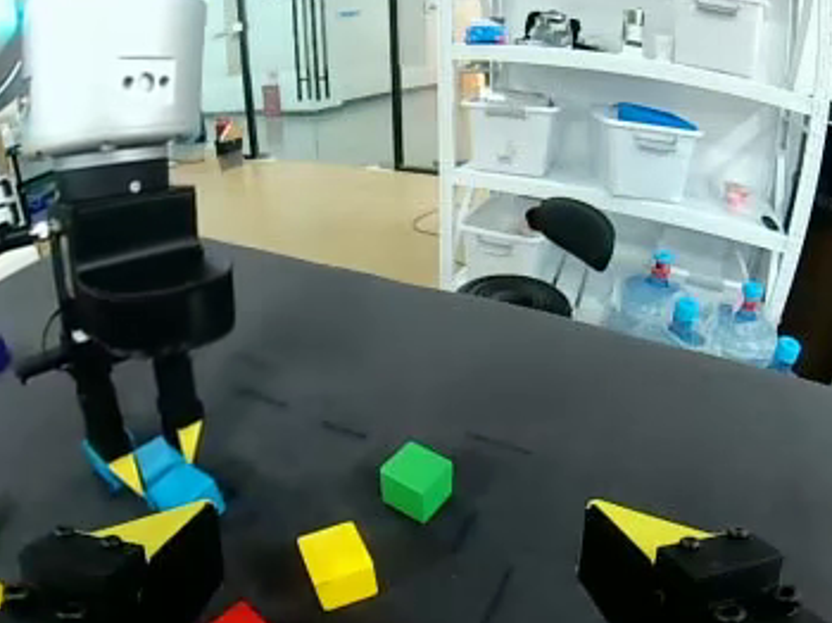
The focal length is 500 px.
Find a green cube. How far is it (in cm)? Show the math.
Pixel: (417, 474)
Edge pixels: (386, 463), (445, 498)
Size in the image = √((445 − 386)² + (498 − 463)²) = 69 px
True size ≈ 3.9 cm
Depth = focal length × true size / size in the image = 500 × 3.9 / 69 = 28.3 cm
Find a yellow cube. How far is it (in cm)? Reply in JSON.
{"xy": [338, 562], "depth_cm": 22.0}
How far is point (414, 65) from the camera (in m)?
3.128
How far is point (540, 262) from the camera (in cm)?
158.5
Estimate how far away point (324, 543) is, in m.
0.229
